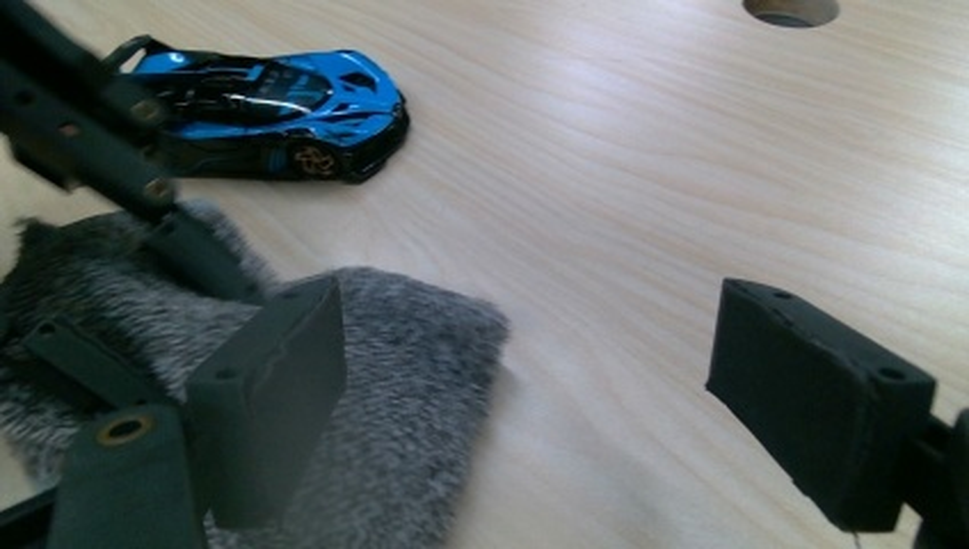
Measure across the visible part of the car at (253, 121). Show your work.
Physical span ≈ 5.6 cm
Edge pixels: (249, 176), (258, 57)
Span in pixels = √((258 - 249)² + (176 - 57)²) = 119 px
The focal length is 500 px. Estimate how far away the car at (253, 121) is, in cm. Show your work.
Distance from the camera = focal length × physical span / span in pixels = 500 × 5.6 / 119 = 23.5 cm
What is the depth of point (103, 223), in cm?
15.3
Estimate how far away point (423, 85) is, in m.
0.26
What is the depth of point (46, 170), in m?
0.15
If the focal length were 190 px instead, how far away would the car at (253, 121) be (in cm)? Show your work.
Distance from the camera = focal length × physical span / span in pixels = 190 × 5.6 / 119 = 8.9 cm
